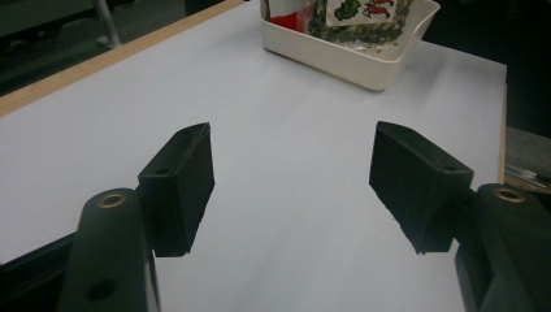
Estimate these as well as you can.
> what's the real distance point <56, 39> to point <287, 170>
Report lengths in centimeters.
215.0 centimeters.
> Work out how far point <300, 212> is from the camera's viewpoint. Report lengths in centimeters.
25.6 centimeters.
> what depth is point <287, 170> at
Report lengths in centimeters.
28.9 centimeters.
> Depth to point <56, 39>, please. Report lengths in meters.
1.754 meters.
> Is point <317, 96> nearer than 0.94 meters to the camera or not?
Yes.
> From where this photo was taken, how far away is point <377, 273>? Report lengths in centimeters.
22.2 centimeters.
